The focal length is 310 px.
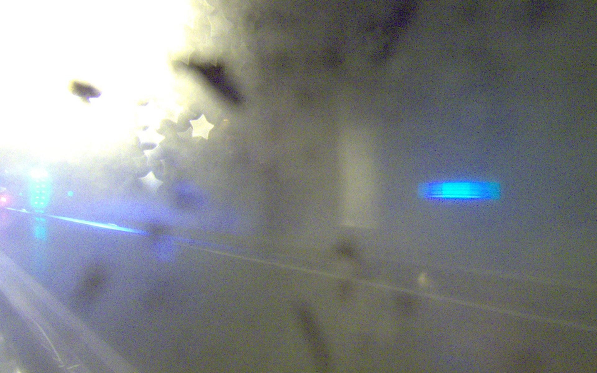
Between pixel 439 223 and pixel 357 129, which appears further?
pixel 357 129

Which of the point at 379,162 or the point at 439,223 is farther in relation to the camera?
the point at 379,162

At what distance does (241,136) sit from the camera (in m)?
9.44

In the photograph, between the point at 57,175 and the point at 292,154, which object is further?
the point at 57,175

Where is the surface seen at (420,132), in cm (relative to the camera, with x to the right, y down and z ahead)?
(248, -100, 606)

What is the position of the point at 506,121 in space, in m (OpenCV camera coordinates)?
(3.50, -1.03, 5.11)

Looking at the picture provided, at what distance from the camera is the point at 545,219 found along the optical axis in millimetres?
4730

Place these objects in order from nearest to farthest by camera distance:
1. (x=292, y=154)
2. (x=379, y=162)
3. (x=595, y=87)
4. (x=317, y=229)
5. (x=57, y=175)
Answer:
(x=595, y=87) < (x=379, y=162) < (x=317, y=229) < (x=292, y=154) < (x=57, y=175)

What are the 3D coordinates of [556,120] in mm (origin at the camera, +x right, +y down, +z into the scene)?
(3979, -959, 4709)

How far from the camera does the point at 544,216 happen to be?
4.73m

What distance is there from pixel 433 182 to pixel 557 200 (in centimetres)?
180

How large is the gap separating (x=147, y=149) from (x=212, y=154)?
187 inches

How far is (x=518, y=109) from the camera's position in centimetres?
499

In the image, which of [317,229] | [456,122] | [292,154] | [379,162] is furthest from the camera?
[292,154]

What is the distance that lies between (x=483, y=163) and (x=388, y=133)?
1.84 metres

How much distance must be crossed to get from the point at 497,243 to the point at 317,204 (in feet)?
12.4

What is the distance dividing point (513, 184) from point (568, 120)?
1146 millimetres

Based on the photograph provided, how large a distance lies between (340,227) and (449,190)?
2.44m

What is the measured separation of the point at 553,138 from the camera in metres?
4.74

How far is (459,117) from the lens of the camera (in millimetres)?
5549

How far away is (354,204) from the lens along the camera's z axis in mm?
6926

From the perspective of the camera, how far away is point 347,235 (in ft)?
22.6

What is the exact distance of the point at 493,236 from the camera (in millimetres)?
5143
